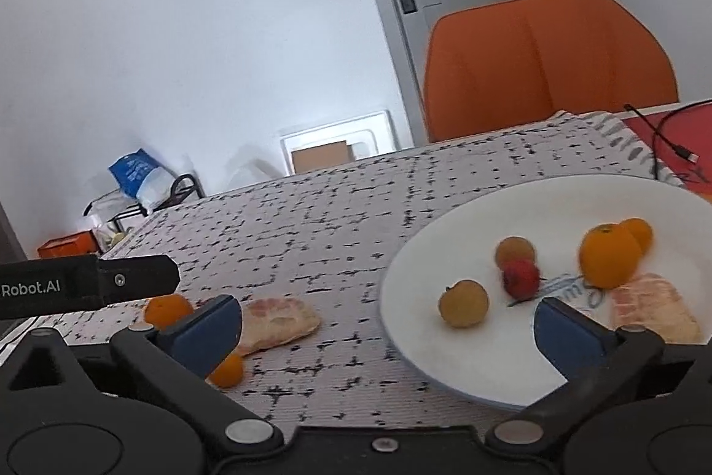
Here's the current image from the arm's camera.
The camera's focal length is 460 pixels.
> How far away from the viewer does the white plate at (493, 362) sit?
approximately 221 millimeters
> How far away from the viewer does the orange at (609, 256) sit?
approximately 231 millimeters
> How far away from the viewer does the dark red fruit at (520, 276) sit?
approximately 252 millimeters
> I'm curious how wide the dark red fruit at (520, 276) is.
approximately 22 millimeters
